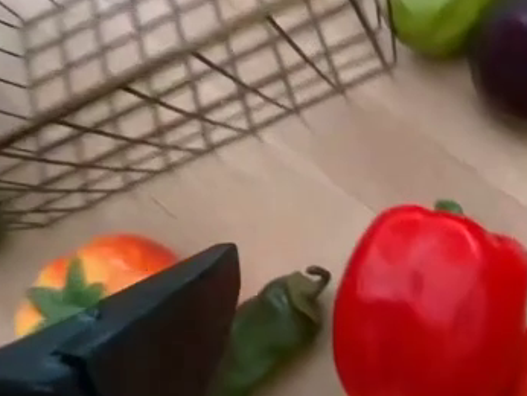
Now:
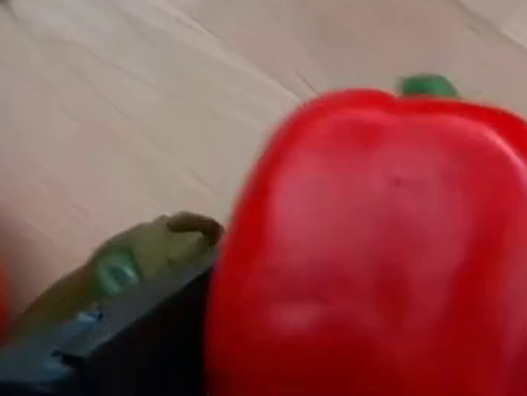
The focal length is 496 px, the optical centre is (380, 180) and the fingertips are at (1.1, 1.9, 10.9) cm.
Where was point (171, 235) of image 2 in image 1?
[305, 277]
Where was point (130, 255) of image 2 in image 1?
[284, 287]
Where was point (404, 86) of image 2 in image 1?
[436, 205]
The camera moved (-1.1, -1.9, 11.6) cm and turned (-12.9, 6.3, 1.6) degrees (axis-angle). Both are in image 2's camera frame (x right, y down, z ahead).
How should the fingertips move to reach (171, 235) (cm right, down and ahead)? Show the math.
Same point in image 1: (305, 277)
Lens distortion: small
Without the rotation = (305, 277) rotated by (12.9, -6.3, -1.6) degrees = (251, 168)
Parallax in x = 251 - 171 = 80 px
Pixels from centre = 251 - 380 = -129 px
Depth = (focal length × move right - pixels from centre × move ahead) / parallax = (496 × (-1.1) - (-129) × 11.6) / 80 = (-545.6 - (-1496.4)) / 80 = 950.8 / 80 = 11.9 cm
Right of the camera = (x - centre x) × depth / focal length = (171 - 380) × 11.9 / 496 = -5.0 cm
Down from the camera = (y - centre y) × depth / focal length = (235 - 180) × 11.9 / 496 = 1.3 cm
From the fingertips = (right, down, depth) - fingertips = (-5.0, 1.3, 11.9) - (1.1, 1.9, 10.9) = (-6.1, -0.6, 1.0) cm
Would closing now pinch that exact spot? no
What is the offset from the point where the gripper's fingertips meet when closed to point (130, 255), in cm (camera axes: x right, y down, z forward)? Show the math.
Same point in image 1: (284, 287)
Lens distortion: small
Without the rotation = (284, 287) rotated by (12.9, -6.3, -1.6) degrees = (230, 178)
Parallax in x = 230 - 130 = 100 px
Pixels from centre = 230 - 380 = -150 px
Depth = (focal length × move right - pixels from centre × move ahead) / parallax = (496 × (-1.1) - (-150) × 11.6) / 100 = (-545.6 - (-1740)) / 100 = 1194.4 / 100 = 11.9 cm
Right of the camera = (x - centre x) × depth / focal length = (130 - 380) × 11.9 / 496 = -6.0 cm
Down from the camera = (y - centre y) × depth / focal length = (255 - 180) × 11.9 / 496 = 1.8 cm
From the fingertips = (right, down, depth) - fingertips = (-6.0, 1.8, 11.9) - (1.1, 1.9, 10.9) = (-7.1, -0.1, 1.0) cm
Would closing now pinch that exact spot? no
